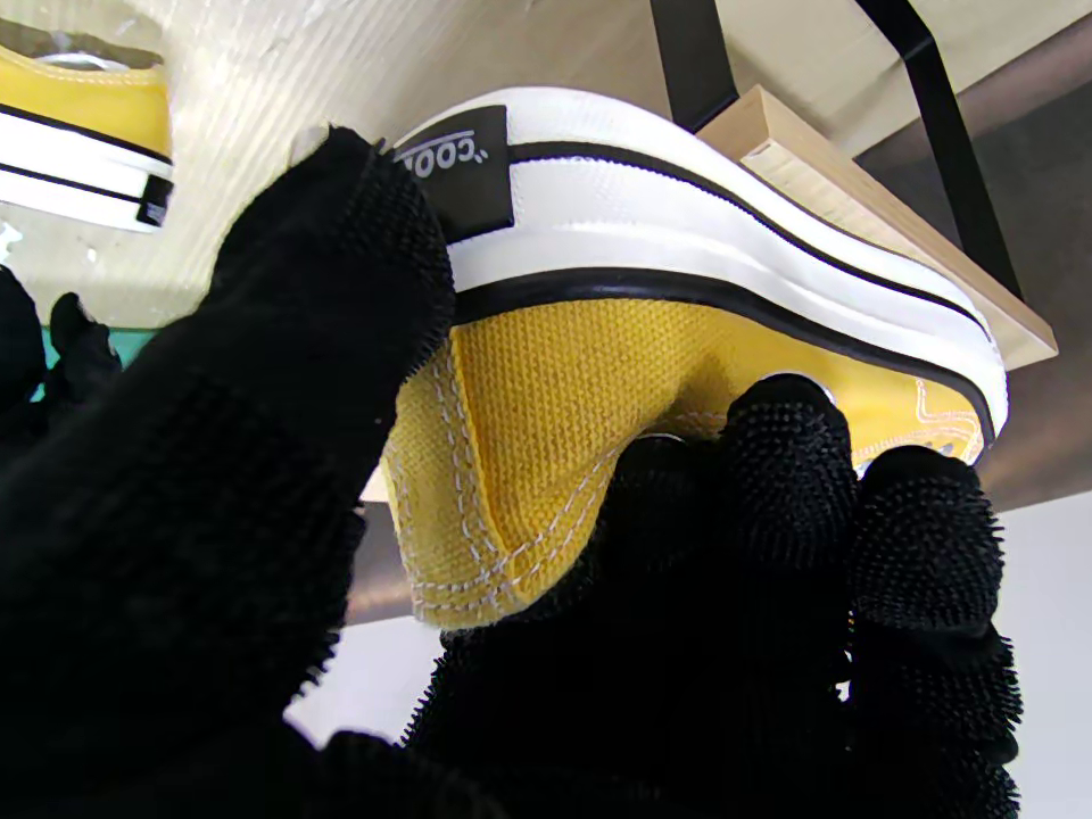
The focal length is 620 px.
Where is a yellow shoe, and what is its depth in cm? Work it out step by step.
Position in the image: (30, 132)
Edges: (14, 203), (45, 58)
Size in the image = sqrt((45 - 14)^2 + (203 - 58)^2) = 148 px
Actual size: about 5.4 cm
Distance from the camera = focal length * actual size / size in the image = 620 * 5.4 / 148 = 22.6 cm
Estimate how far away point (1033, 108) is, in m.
0.280
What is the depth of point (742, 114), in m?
0.114
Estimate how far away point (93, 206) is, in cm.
24.1
